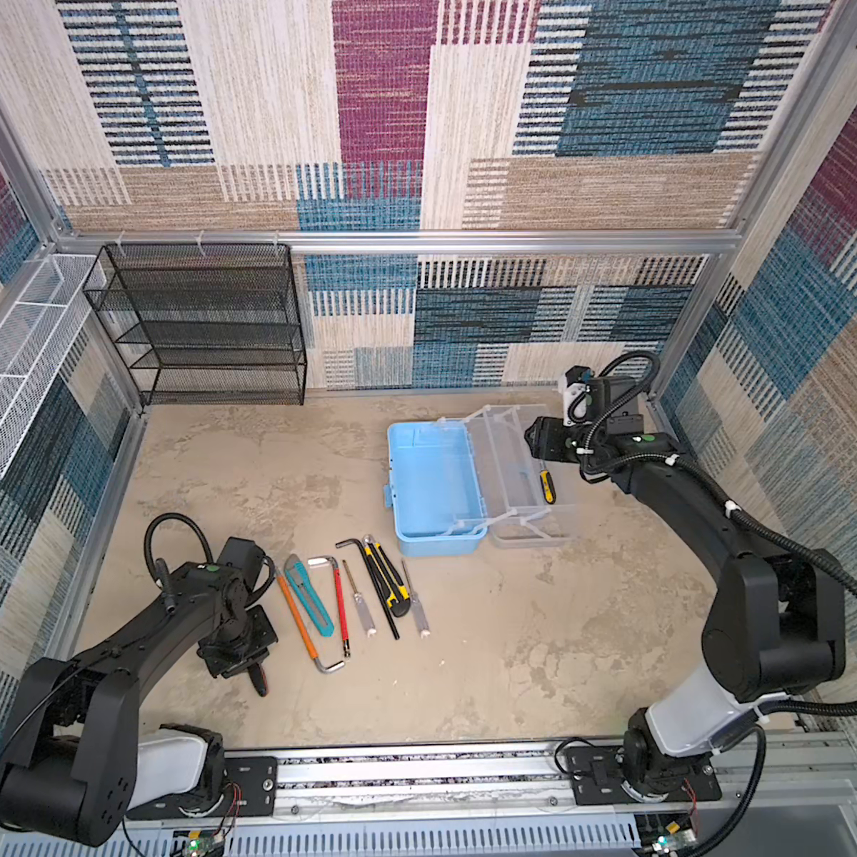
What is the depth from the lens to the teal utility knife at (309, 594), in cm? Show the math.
Edge pixels: (285, 558), (333, 630)
Physical size ~ 15.3 cm
Size in pixels = sqrt((333 - 285)**2 + (630 - 558)**2) = 87 px
Focal length ~ 540 px
Distance from the camera = focal length * physical size / size in pixels = 540 * 15.3 / 87 = 95.0 cm
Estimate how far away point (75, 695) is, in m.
0.462
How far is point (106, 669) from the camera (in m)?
0.459
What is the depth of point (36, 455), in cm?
90.9
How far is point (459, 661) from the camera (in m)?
0.858
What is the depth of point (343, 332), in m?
1.152
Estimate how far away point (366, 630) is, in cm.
88.3
